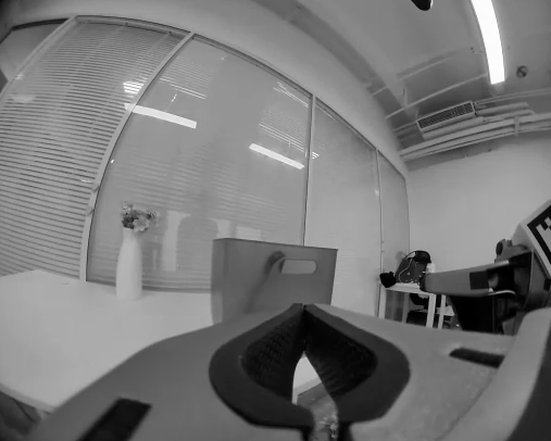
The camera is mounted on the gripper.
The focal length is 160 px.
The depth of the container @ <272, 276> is 0.26 m.
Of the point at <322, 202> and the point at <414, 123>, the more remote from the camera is the point at <414, 123>.
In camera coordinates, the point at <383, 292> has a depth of 1.39 m.
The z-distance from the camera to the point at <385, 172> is 1.88 m.
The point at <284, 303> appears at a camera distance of 0.27 m.
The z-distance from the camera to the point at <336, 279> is 1.13 m.
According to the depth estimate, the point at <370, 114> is 1.88 m from the camera.
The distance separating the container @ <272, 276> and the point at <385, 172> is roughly 2.32 m.
